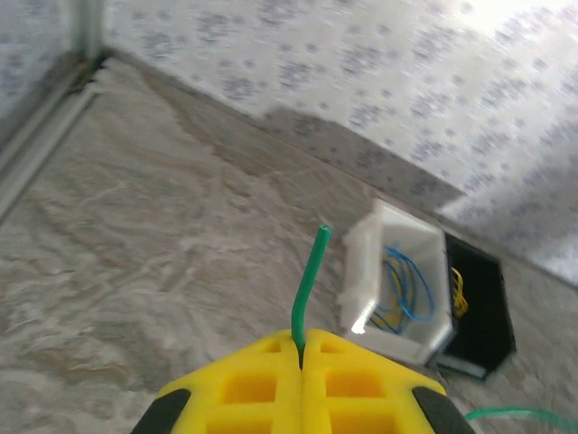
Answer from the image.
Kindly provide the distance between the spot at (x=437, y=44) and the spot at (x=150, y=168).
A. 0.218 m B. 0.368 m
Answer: B. 0.368 m
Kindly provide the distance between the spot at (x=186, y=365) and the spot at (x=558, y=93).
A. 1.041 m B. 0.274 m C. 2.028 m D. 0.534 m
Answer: D. 0.534 m
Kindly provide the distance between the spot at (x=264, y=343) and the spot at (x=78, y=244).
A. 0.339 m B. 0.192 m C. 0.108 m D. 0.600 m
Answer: A. 0.339 m
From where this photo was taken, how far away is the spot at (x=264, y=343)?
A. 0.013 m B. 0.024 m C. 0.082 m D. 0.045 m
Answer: C. 0.082 m
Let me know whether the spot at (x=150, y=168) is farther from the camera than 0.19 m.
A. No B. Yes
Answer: B. Yes
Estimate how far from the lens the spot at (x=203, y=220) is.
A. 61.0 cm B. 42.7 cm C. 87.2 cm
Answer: B. 42.7 cm
